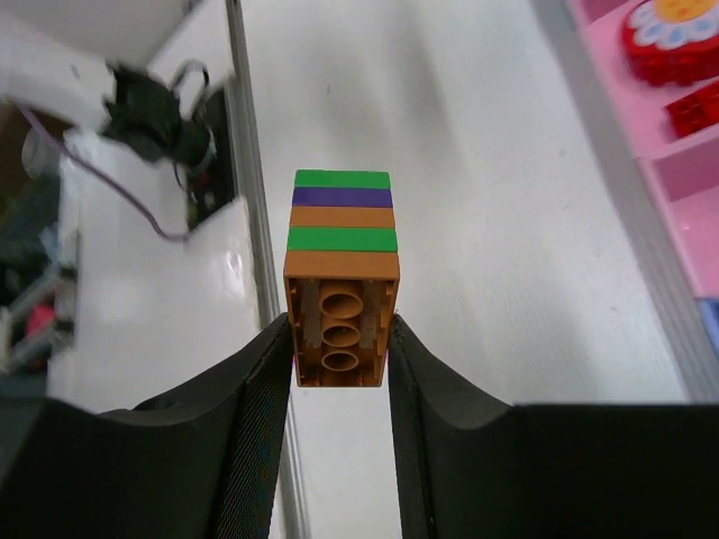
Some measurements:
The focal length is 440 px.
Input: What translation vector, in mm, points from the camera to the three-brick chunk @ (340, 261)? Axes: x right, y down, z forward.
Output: [-5, -4, 120]
